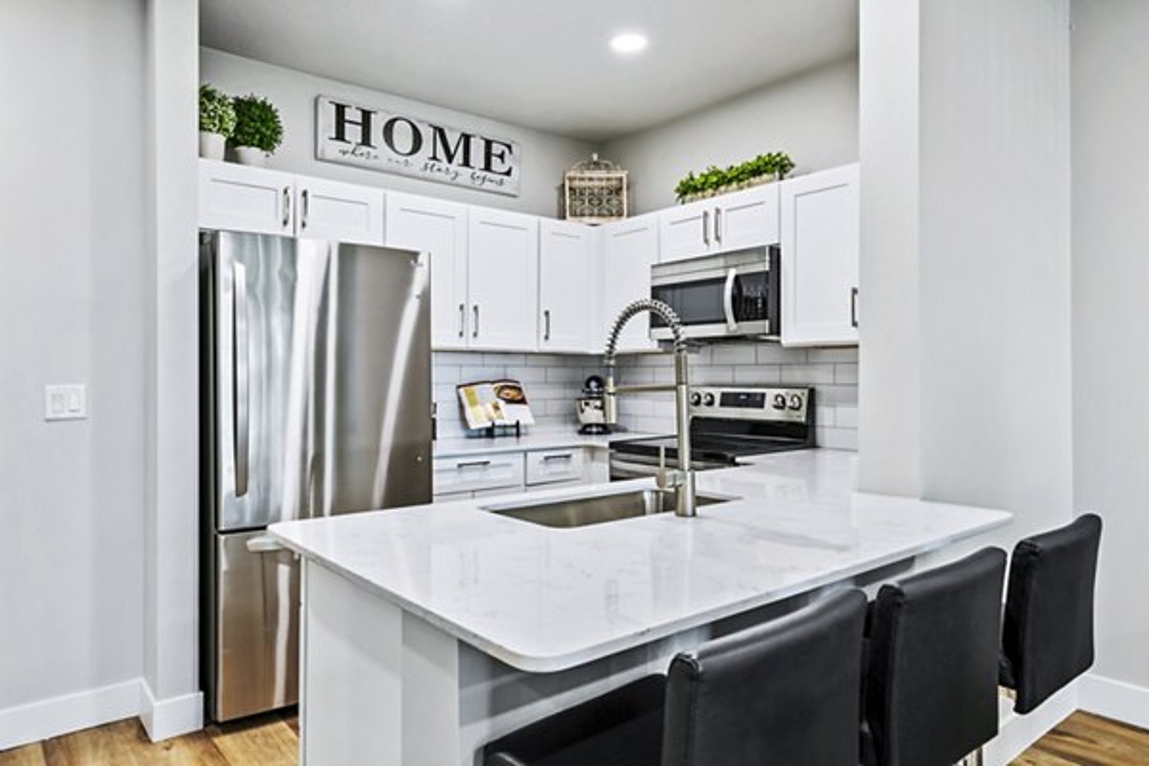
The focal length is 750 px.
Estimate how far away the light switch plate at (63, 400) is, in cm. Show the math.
Endpoints: (44, 402), (87, 402)
True size ≈ 14.8 cm
Apparent size = 87 − 44 = 43 px
Distance from the camera = focal length × true size ÷ apparent size = 750 × 14.8 ÷ 43 = 258.1 cm
